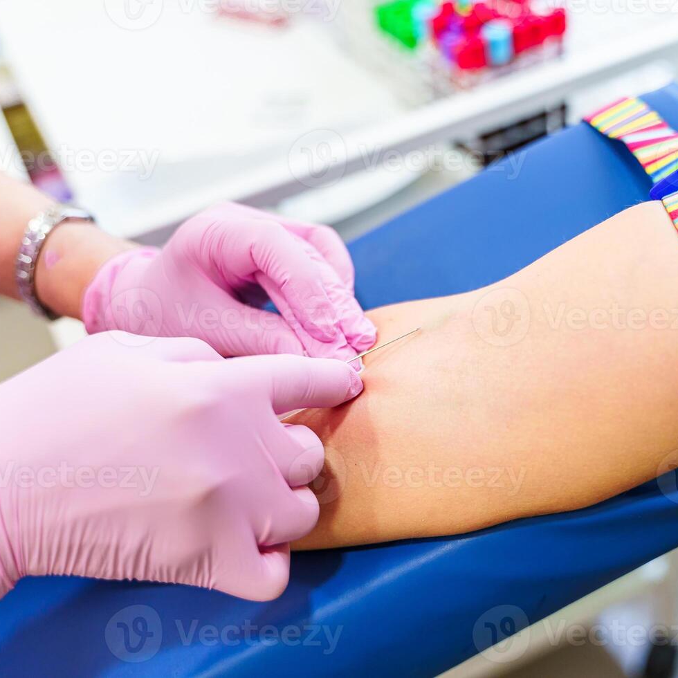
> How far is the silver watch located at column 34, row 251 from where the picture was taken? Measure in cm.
54.1cm.
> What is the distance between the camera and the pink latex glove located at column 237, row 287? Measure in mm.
502mm.
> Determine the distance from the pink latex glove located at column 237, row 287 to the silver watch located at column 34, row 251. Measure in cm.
11.9cm.
